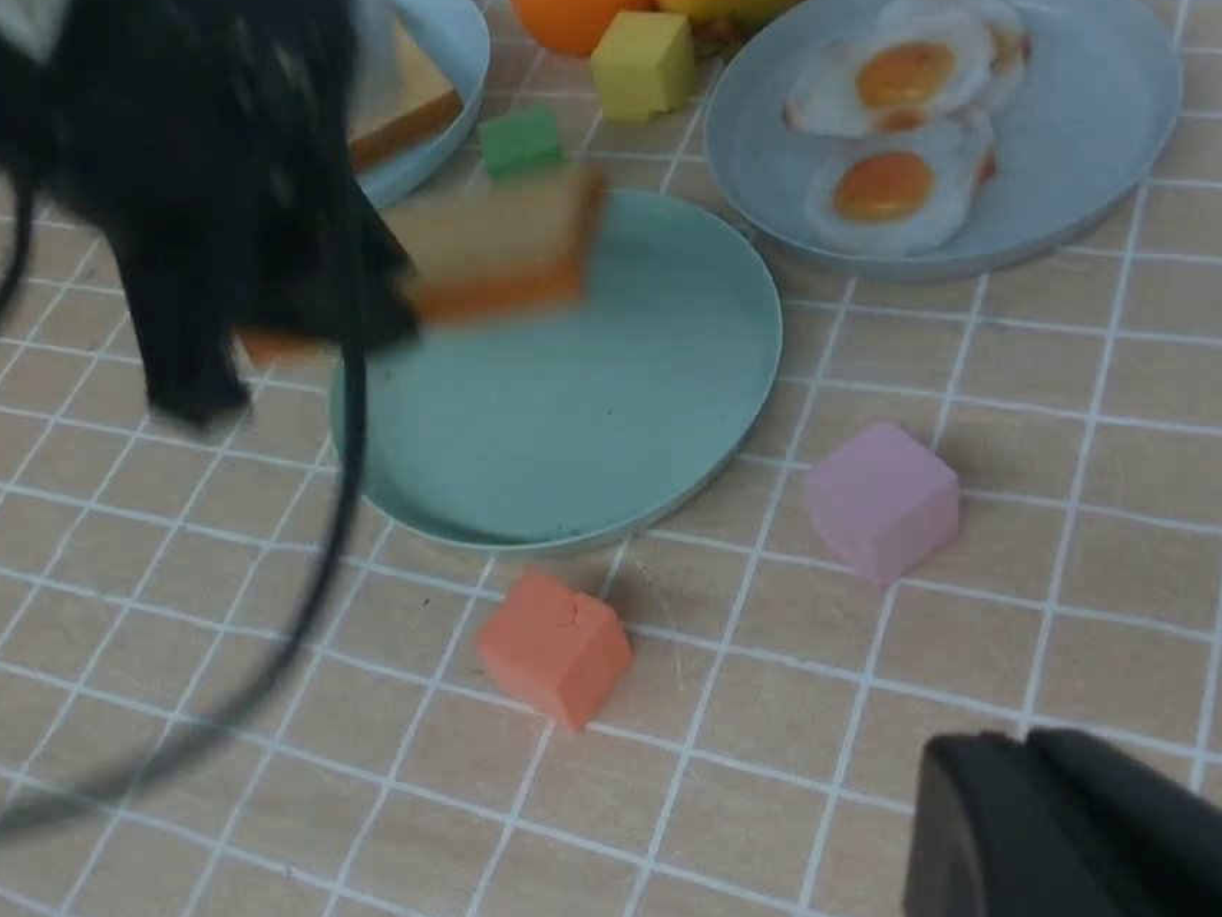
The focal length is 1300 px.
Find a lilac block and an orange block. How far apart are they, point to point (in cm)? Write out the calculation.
Lilac block: pixel (882, 490), depth ~ 42.4 cm
Orange block: pixel (551, 640), depth ~ 42.9 cm
Gap in the image plane ~ 11.9 cm
Depth gap = 42.9 - 42.4 = 0.5 cm
Distance = sqrt(gap in the image plane**2 + depth gap**2) = sqrt(11.9**2 + 0.5**2) = 11.9 cm
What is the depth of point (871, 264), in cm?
50.8
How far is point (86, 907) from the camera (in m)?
0.460
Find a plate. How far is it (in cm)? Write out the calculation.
Location: (557, 418)
Opposite edges: (397, 522), (764, 268)
Span in the image = sqrt((764 - 397)**2 + (522 - 268)**2) = 446 px
Physical span ~ 17.6 cm
Depth = focal length * physical span / span in the image = 1300 * 17.6 / 446 = 51.3 cm
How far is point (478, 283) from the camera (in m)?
0.443
